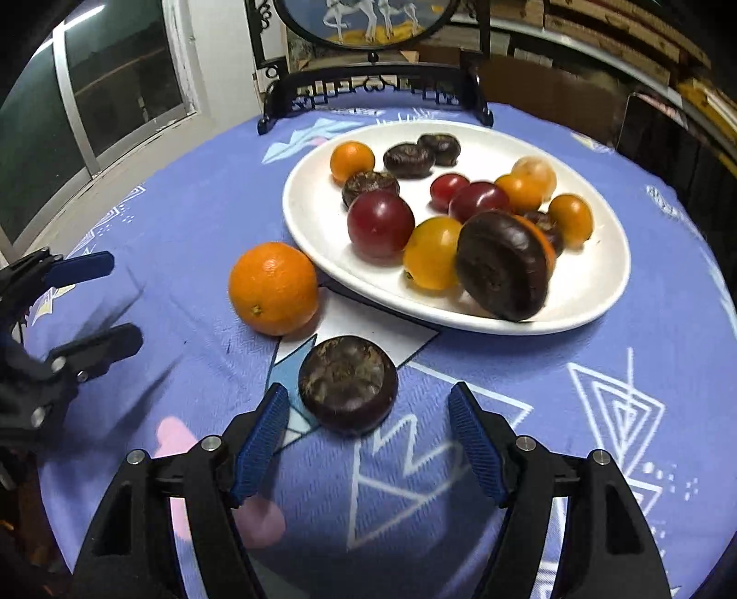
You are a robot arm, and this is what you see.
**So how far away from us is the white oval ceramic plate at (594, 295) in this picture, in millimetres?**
123 millimetres.

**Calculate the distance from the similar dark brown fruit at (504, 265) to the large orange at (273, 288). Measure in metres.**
0.094 metres.

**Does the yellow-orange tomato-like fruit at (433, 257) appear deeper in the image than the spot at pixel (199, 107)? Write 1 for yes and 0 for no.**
0

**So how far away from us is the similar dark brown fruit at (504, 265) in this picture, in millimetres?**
94 millimetres.

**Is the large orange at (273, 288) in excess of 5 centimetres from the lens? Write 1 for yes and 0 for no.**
1

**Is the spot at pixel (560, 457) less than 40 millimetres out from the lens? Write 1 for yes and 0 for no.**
0

